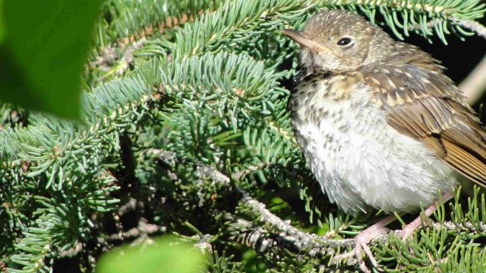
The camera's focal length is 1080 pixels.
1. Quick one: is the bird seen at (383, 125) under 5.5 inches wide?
yes
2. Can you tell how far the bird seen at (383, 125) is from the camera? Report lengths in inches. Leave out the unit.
18.9
